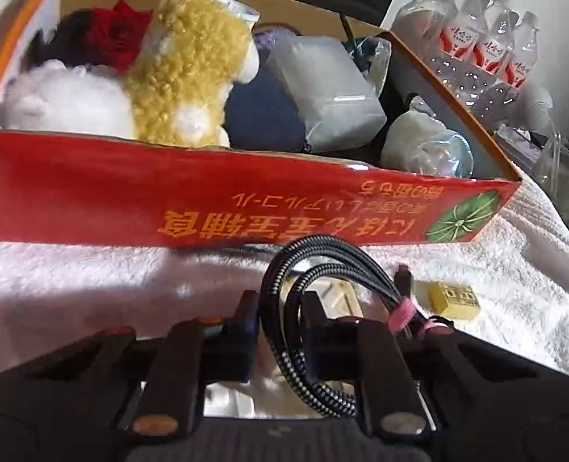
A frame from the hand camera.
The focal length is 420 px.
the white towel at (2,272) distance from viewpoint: 0.160 m
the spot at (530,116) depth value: 0.574 m
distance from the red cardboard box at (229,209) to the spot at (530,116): 0.587 m
